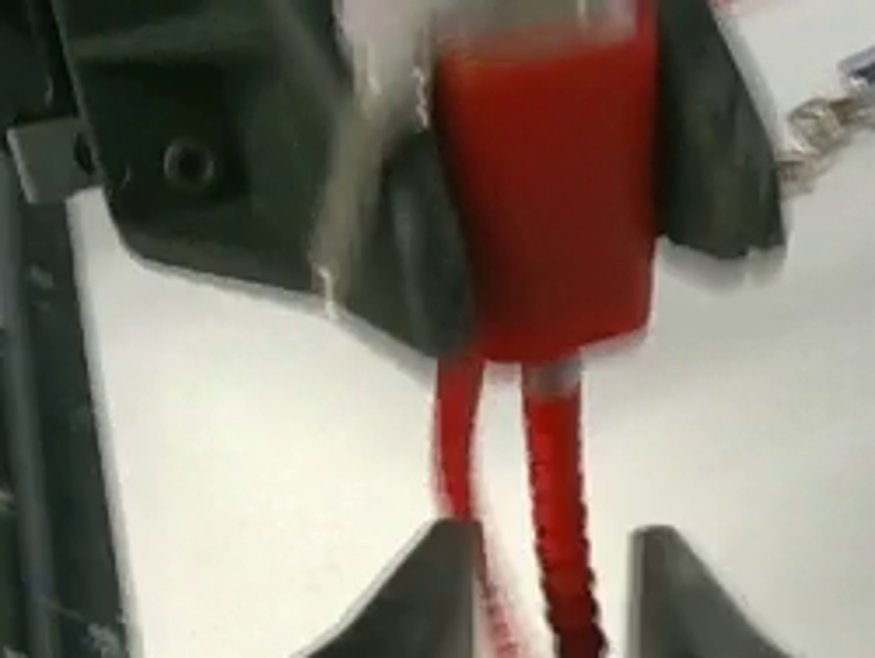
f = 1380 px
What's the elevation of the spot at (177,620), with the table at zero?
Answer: 0.0in
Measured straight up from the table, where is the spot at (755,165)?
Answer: 11.0in
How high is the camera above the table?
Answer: 13.9in
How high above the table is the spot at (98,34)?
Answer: 10.8in
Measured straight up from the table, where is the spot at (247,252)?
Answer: 10.2in
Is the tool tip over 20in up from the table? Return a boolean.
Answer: false
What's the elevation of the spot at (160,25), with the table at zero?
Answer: 10.8in
